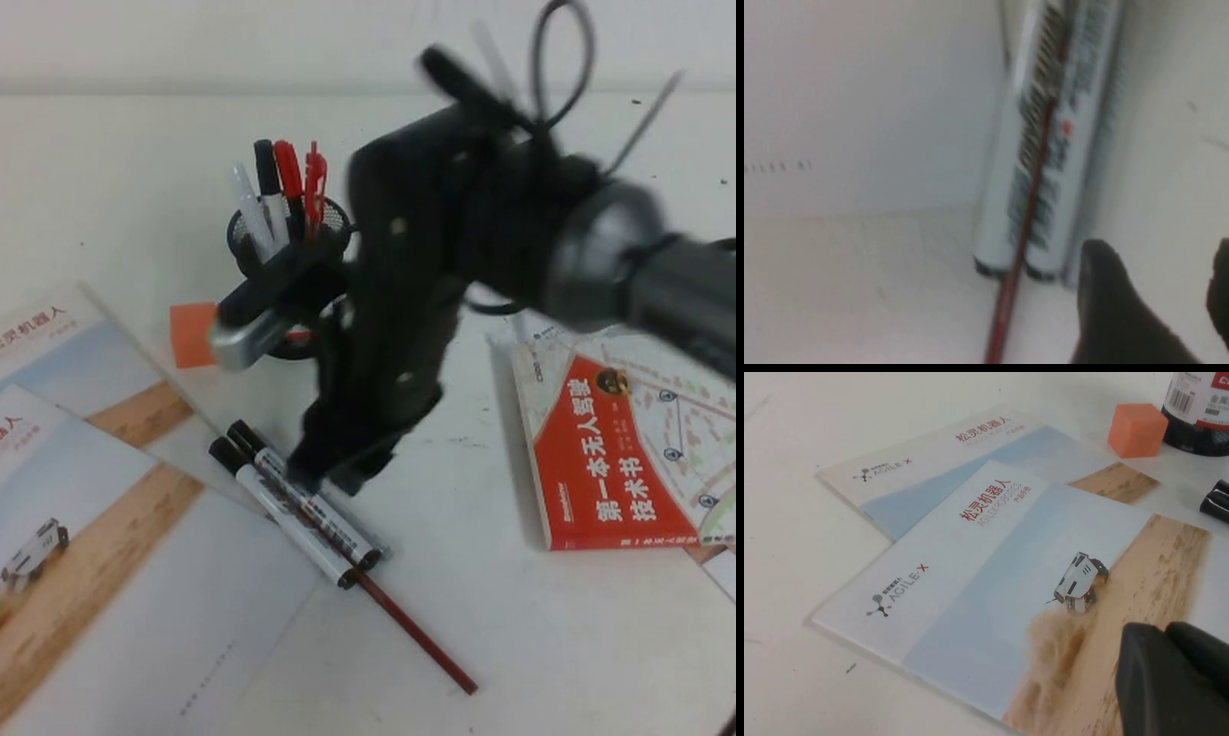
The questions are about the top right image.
Depth check: which is nearer the camera, point 959,324 or the darker marker at 1088,128? Reply in plain English.
That's the darker marker at 1088,128.
Give an estimate of the distance between the pencil at 1026,228 and the darker marker at 1088,128. In millimeters, please. Reply in plain English.
That's roughly 46 mm.
How far is the pen at 1008,174 from me, looking through this camera? In millimeters, please. Reply in plain English.
Looks like 183 mm.
So how far away from us is point 1154,125 in this picture? In millimeters, please. Reply in plain English.
The camera is 179 mm from point 1154,125.
depth of point 1224,184
In millimeters, please. Reply in plain English.
I'd say 183 mm.
From the camera, how far is point 1050,40? In millimeters, please. Reply in plain English.
Close to 168 mm.
Let me know the depth of the pencil at 1026,228. In millimeters, please. Reply in plain English.
Roughly 186 mm.
How far is the pen at 1008,174 away from point 842,143? In millimeters, please. Reply in plain English.
Around 70 mm.
